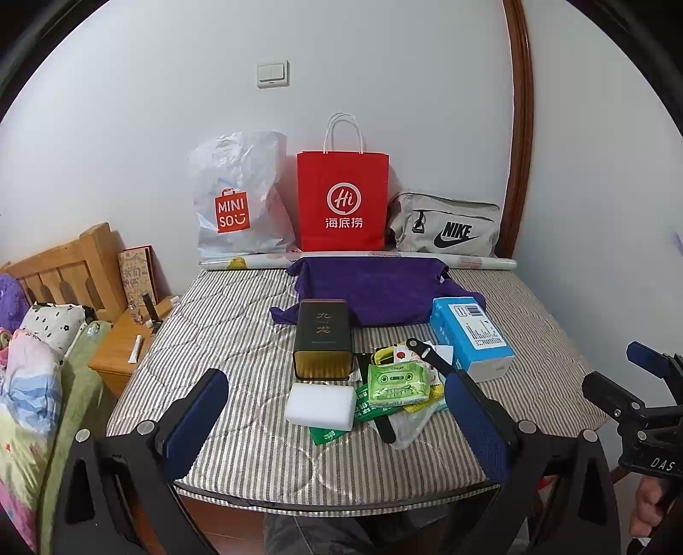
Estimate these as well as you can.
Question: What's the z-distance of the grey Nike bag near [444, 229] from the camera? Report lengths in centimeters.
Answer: about 64.6 centimeters

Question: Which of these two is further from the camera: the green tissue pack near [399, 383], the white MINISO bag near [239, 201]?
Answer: the white MINISO bag

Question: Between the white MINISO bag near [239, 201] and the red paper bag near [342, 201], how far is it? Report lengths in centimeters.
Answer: about 25.2 centimeters

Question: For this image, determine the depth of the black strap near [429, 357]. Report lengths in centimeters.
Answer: about 34.7 centimeters

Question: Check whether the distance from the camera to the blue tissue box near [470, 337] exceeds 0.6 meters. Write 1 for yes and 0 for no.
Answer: 0

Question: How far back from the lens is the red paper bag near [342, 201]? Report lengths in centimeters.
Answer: about 62.6 centimeters

